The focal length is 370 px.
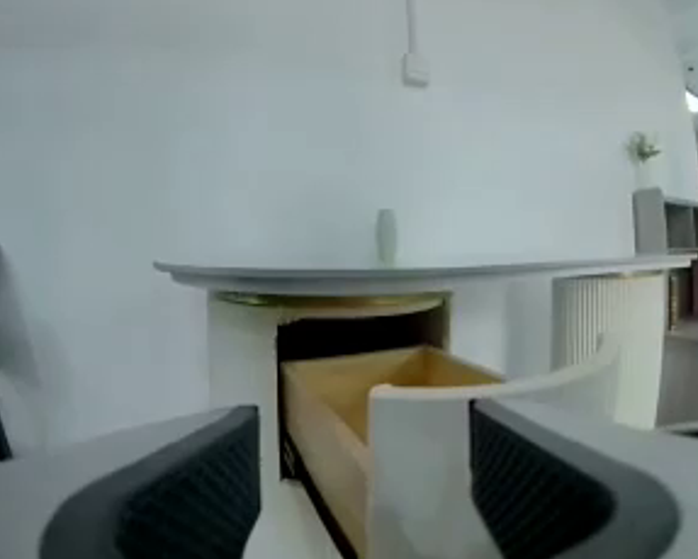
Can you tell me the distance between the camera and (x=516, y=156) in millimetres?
1114

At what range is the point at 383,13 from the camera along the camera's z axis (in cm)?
93.9

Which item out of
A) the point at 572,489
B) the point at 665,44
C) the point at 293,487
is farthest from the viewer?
the point at 665,44

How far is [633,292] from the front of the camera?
0.699 m

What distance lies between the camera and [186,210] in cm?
82.5

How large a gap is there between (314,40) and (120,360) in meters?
0.982

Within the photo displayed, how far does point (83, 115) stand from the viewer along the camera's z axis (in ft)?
2.384

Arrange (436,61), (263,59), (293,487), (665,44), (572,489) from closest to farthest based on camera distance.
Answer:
(572,489) → (293,487) → (263,59) → (436,61) → (665,44)

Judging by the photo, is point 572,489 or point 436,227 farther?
point 436,227

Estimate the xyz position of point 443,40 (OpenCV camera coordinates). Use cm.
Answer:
(31.1, -77.4, 100.8)

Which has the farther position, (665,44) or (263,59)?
(665,44)

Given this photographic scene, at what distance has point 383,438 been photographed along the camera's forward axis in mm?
196

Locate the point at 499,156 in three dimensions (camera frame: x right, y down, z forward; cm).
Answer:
(49.5, -39.2, 109.3)

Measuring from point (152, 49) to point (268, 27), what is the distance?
0.320 metres

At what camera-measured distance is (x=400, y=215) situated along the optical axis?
994 mm

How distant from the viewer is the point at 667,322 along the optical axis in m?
1.248

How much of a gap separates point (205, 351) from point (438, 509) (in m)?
0.779

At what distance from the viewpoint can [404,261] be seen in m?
1.006

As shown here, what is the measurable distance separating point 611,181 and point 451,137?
82.5cm

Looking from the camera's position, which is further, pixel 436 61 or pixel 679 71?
pixel 679 71

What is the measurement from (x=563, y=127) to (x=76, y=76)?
1587mm

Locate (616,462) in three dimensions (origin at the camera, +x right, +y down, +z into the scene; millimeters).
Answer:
(58, 43, 68)

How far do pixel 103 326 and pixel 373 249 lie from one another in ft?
2.300
